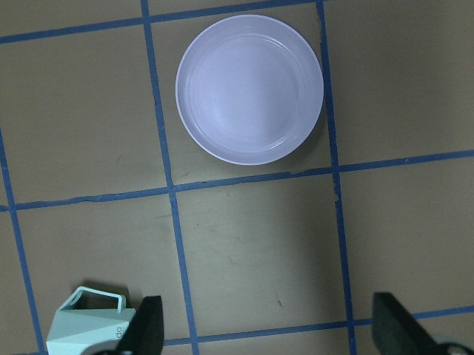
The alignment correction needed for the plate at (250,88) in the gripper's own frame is 0.1 cm to the right and 14.8 cm up.
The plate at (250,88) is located 37.4 cm from the end effector's fingertips.
